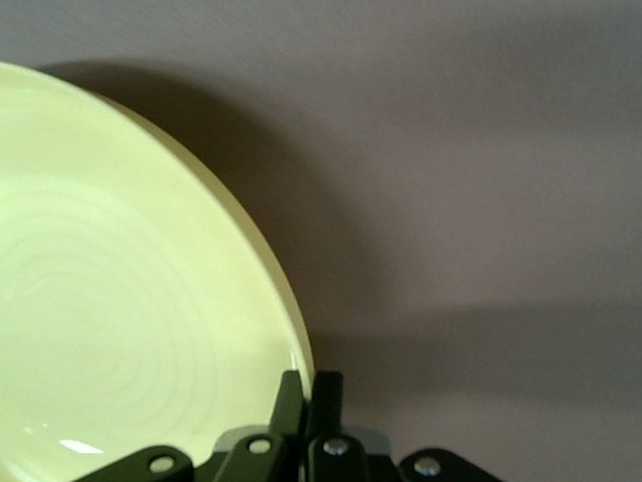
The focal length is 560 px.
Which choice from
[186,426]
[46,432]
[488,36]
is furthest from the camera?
[46,432]

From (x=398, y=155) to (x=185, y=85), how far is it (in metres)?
0.065

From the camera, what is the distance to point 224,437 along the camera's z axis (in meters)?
0.130

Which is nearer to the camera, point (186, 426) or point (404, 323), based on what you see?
point (404, 323)

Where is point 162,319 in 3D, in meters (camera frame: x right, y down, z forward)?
(-0.051, 0.025, 0.184)

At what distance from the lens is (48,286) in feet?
0.634

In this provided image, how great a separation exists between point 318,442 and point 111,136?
100mm

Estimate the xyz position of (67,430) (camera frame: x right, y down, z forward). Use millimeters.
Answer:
(-94, 70, 218)

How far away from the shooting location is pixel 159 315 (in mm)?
184

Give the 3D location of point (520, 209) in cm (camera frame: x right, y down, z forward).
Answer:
(5.6, -0.9, 15.5)

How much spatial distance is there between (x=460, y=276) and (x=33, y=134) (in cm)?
13.3

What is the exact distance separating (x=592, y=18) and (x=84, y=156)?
145 mm

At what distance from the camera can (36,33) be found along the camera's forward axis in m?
0.165

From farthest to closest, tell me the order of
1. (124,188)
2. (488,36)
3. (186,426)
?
(186,426)
(124,188)
(488,36)

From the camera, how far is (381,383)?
18.5cm

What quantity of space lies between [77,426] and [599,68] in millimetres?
212

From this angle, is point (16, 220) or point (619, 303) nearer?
point (619, 303)

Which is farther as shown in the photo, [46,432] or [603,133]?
[46,432]

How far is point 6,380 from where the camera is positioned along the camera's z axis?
0.711 feet

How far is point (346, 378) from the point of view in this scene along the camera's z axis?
187 mm

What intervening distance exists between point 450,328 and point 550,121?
69mm

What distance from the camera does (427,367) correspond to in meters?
0.179

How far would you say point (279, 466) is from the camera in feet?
0.379
